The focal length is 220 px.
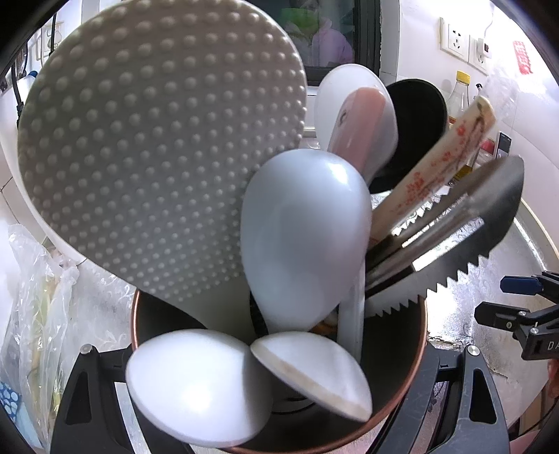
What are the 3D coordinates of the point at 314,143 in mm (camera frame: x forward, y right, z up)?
(369, 68, 180)

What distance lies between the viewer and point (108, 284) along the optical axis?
0.230 metres

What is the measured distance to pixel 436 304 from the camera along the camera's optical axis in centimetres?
19.0

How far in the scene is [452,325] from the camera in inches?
6.65

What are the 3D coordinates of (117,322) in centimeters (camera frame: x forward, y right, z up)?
(19.3, -19.8, -10.2)

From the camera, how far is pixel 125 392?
0.449ft

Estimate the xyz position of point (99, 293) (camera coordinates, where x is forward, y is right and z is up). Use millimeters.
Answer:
(218, -255, -78)

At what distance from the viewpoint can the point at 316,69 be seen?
35.9cm

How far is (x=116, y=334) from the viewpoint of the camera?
0.596ft

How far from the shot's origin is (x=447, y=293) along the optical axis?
196 mm

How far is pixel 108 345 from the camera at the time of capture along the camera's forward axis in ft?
0.560

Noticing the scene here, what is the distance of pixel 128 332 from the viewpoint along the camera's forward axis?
18.6 centimetres
